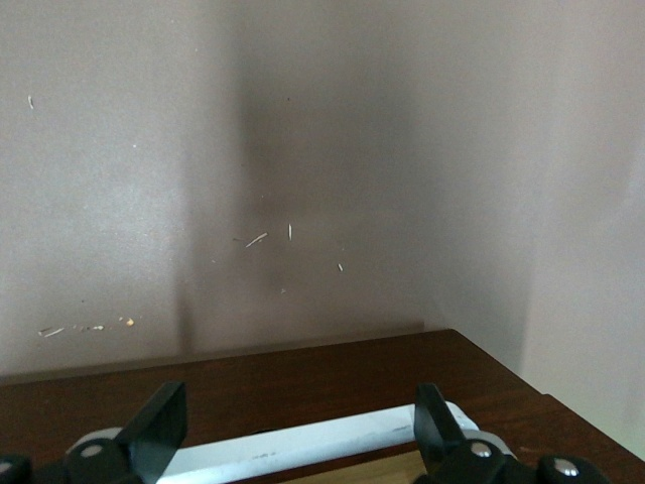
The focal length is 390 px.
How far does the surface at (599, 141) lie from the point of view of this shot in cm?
32.9 cm.
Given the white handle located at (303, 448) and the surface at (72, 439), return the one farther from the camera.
The surface at (72, 439).
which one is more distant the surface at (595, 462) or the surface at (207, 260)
The surface at (207, 260).
